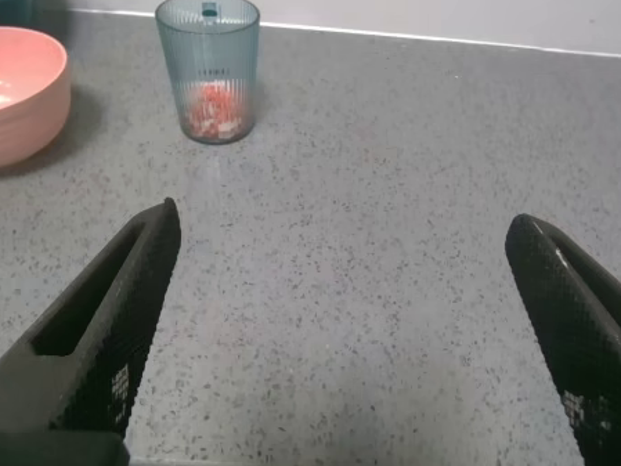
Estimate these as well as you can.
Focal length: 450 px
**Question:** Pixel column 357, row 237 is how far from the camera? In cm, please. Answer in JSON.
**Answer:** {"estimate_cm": 36}

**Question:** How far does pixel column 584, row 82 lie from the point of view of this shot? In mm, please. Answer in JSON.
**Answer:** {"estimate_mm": 572}

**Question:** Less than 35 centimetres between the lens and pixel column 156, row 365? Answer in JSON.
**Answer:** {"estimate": true}

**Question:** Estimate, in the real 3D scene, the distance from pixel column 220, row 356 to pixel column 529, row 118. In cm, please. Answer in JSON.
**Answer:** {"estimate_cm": 42}

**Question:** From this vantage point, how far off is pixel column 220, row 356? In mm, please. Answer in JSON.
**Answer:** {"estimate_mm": 278}

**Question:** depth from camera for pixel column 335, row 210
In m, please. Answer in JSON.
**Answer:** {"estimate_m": 0.38}

